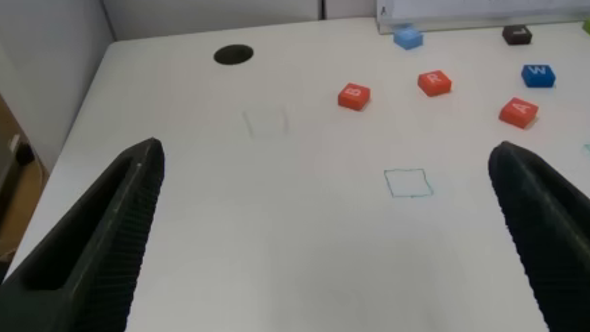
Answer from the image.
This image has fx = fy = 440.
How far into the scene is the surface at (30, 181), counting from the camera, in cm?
152.3 cm
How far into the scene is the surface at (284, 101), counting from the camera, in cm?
54.7 cm
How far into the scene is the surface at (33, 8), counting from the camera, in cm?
47.8 cm
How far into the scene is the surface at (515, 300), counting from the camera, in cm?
33.9 cm
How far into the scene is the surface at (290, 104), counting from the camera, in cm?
54.4 cm
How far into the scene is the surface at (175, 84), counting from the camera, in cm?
59.4 cm
